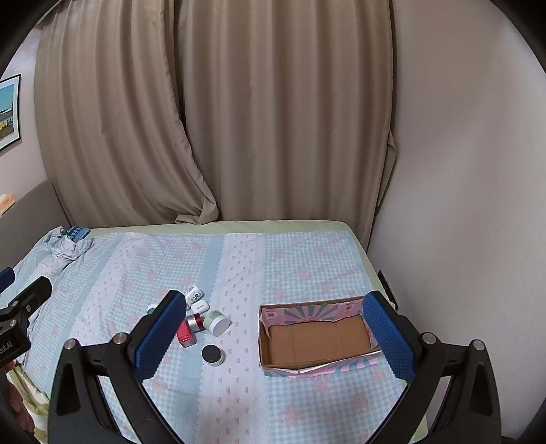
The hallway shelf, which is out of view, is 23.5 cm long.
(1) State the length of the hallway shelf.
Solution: 23.5 cm
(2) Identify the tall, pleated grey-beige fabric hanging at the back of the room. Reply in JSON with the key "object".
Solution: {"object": "curtain"}
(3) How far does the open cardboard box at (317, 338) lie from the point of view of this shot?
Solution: 21.2 inches
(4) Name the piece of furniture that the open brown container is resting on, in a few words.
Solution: on the bed
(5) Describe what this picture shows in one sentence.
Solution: A bedroom seen from above a robot's black and blue gripper parts, with an open box and several small items on a bed in front of long curtains.
